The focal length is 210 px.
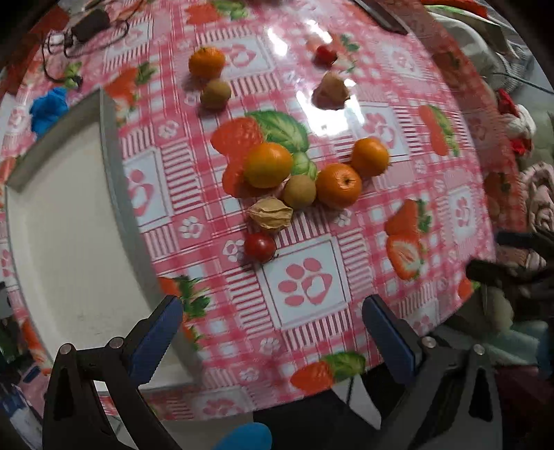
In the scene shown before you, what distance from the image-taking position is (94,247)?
0.150m

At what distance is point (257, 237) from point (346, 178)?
0.081 metres

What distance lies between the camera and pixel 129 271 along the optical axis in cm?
15.6

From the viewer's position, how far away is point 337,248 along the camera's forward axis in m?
0.182

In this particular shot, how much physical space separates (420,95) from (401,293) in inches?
10.65

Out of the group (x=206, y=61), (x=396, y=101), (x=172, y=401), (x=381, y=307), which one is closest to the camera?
(x=381, y=307)

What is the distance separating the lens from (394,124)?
0.615ft

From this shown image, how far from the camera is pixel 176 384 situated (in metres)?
0.139

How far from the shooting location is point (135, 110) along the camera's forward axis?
5.98 inches

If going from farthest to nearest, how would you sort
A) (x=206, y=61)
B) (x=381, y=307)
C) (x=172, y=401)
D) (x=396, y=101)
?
(x=396, y=101) → (x=172, y=401) → (x=206, y=61) → (x=381, y=307)

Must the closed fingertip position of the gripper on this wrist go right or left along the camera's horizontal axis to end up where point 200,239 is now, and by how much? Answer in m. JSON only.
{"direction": "left", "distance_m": 0.058}

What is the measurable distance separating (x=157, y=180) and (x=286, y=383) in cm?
23.0

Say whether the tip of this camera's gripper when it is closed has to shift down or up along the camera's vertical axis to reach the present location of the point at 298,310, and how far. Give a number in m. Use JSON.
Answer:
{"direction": "down", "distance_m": 0.031}

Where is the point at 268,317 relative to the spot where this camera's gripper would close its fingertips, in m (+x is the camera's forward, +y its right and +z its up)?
(0.046, -0.003, -0.036)

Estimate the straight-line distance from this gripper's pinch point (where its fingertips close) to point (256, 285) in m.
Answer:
0.046

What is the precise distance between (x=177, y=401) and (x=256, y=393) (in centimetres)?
9.1

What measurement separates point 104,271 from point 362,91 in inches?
12.76

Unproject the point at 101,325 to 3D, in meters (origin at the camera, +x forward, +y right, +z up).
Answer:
(0.152, -0.175, -0.092)

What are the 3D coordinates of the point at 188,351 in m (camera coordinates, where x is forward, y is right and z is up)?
(0.160, -0.074, -0.102)

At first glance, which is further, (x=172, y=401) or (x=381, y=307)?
(x=172, y=401)

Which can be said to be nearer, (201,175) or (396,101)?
(201,175)

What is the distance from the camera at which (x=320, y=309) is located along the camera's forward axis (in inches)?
7.17

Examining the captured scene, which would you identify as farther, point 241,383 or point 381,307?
point 241,383

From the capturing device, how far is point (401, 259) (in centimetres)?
19.1

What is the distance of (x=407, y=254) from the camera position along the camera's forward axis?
0.192 m

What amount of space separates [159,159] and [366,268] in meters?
0.214

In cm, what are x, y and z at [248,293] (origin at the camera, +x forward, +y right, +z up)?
(17.3, -2.0, -4.7)
